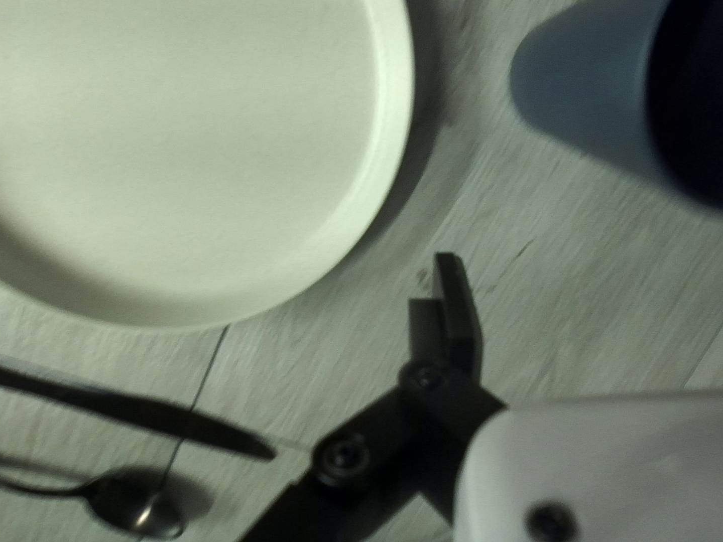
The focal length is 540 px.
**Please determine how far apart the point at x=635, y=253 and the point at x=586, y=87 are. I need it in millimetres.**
173

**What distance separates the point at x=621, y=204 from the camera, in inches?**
12.7

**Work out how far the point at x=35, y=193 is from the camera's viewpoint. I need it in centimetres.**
28.6

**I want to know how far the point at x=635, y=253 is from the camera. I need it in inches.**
13.1

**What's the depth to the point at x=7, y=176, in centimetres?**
28.2

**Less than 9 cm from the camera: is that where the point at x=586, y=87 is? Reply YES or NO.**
NO

